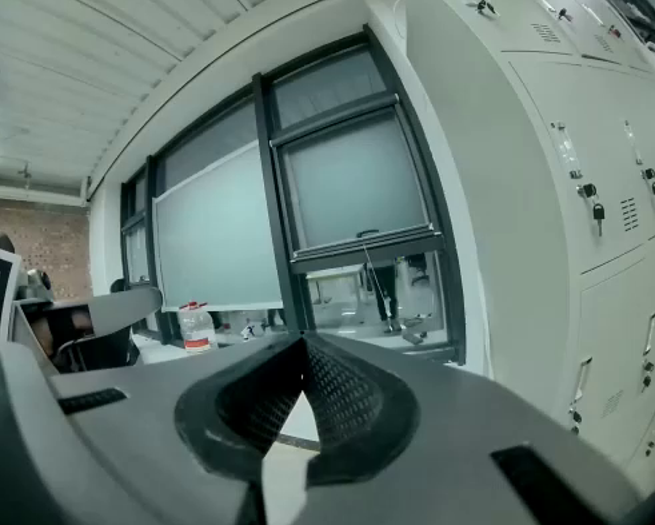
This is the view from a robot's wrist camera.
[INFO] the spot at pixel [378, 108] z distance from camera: 96 centimeters.
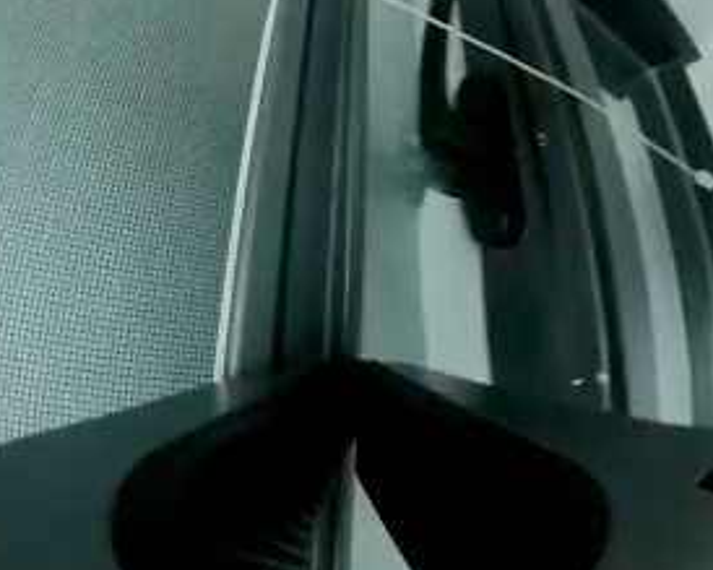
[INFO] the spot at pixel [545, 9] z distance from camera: 22 centimeters.
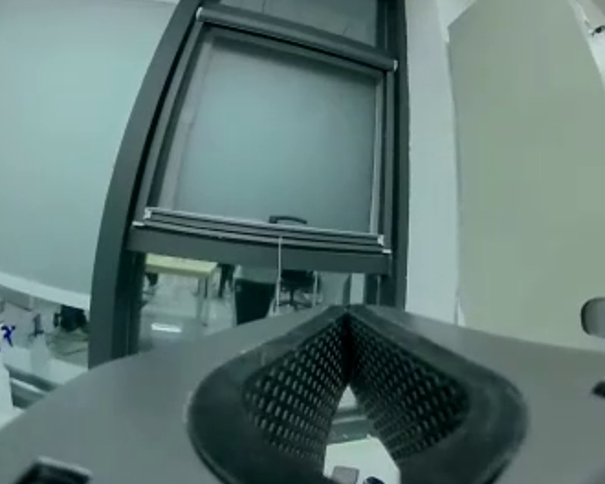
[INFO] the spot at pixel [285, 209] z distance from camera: 97 centimeters.
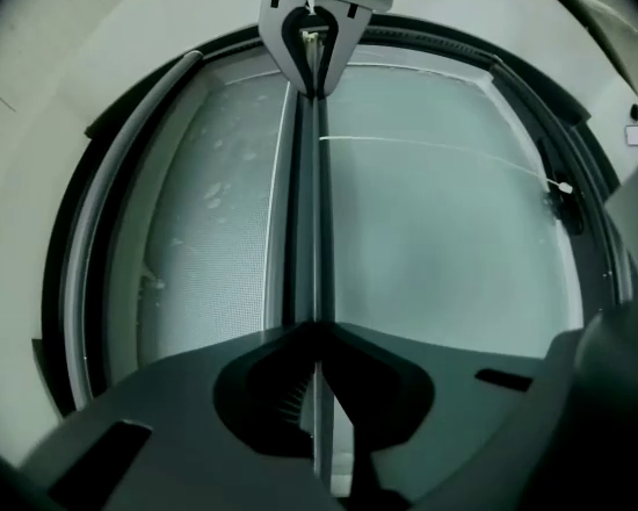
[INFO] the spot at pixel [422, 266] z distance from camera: 17 centimeters.
